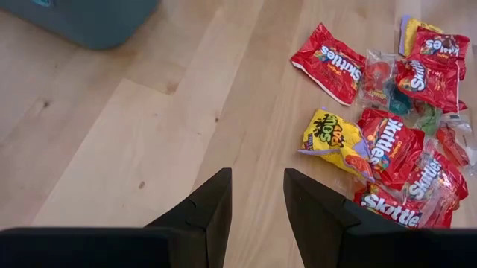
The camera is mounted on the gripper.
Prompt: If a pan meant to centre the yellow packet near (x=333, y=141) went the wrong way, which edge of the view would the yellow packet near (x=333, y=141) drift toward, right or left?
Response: Right.

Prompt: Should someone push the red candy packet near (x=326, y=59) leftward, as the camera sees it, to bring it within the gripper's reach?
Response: Yes.

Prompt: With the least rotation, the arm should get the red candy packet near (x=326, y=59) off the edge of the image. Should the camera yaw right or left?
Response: Left.

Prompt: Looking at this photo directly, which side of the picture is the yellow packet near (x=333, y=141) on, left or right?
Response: Right.

